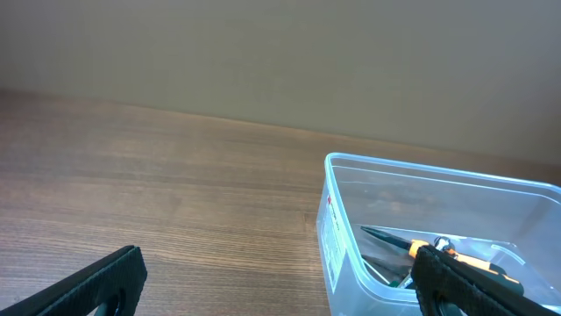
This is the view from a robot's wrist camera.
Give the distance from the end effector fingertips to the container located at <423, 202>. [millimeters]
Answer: Roughly 326 mm.
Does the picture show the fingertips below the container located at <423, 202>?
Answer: Yes.
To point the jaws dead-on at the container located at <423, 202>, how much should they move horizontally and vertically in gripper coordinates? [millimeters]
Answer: Right: 183 mm, then down: 138 mm.
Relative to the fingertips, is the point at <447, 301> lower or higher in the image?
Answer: Lower.
